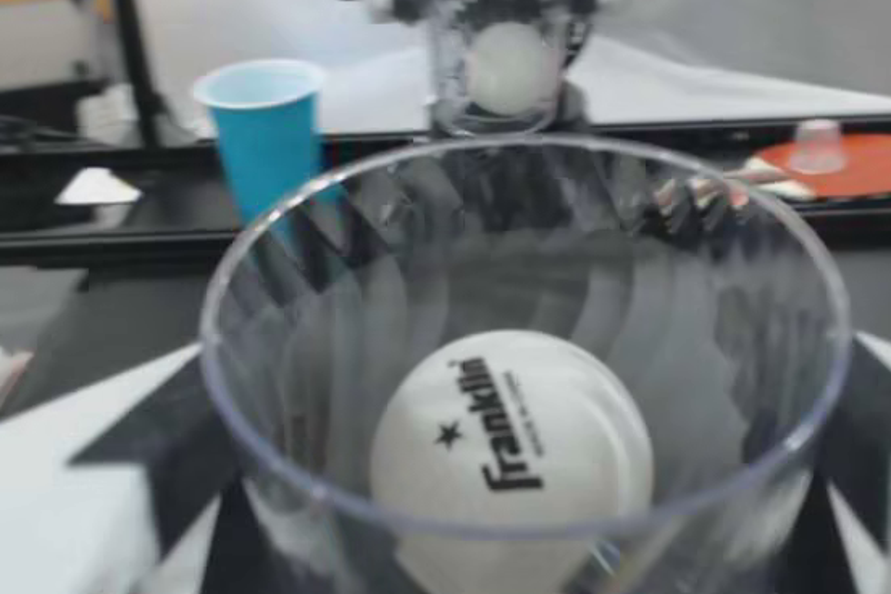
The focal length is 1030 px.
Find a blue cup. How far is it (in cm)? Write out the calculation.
Location: (260, 102)
Edge pixels: (220, 150), (315, 113)
Apparent size = √((315 - 220)² + (150 - 113)²) = 102 px
Real size ≈ 7.5 cm
Distance = focal length · real size / apparent size = 1030 · 7.5 / 102 = 75.7 cm
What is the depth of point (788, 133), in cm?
90.5
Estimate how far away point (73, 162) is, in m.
0.911
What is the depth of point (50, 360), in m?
0.657
